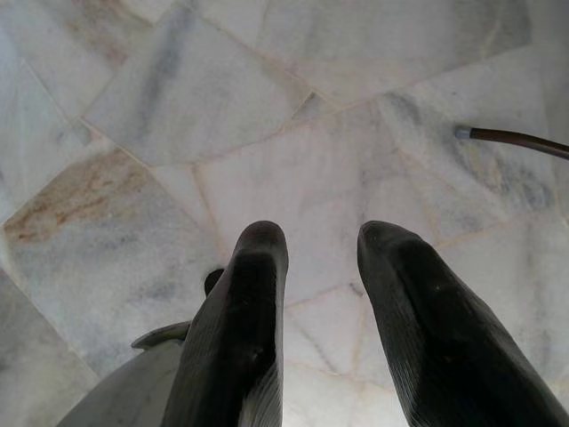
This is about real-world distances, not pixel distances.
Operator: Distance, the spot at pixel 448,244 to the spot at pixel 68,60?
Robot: approx. 0.816 meters
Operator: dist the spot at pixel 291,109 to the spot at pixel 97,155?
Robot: approx. 0.382 meters
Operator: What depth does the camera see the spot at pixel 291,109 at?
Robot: approx. 0.703 meters
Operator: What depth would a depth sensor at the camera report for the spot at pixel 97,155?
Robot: approx. 0.683 meters
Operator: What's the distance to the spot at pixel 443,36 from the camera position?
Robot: approx. 0.755 meters
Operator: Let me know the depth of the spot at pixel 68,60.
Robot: approx. 0.700 meters
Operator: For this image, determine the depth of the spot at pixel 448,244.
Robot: approx. 0.678 meters
